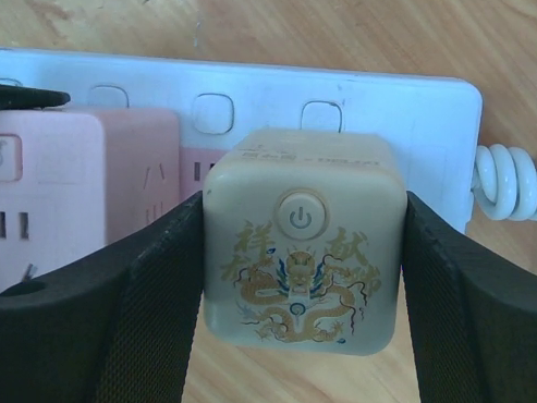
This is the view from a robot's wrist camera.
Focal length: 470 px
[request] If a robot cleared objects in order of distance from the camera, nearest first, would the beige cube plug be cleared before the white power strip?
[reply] yes
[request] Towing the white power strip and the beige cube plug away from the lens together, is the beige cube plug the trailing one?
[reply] yes
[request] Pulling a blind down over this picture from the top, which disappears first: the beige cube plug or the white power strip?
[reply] the white power strip
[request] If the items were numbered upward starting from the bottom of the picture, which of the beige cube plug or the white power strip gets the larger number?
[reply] the white power strip
